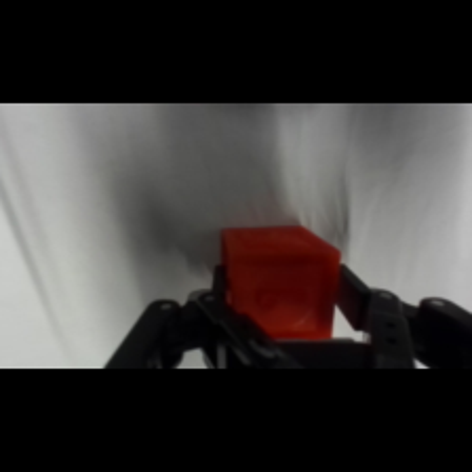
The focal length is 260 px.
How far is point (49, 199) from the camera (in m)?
0.149
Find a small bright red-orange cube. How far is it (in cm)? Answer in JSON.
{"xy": [279, 283], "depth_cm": 13.5}
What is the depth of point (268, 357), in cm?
7.4
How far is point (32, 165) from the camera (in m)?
0.143
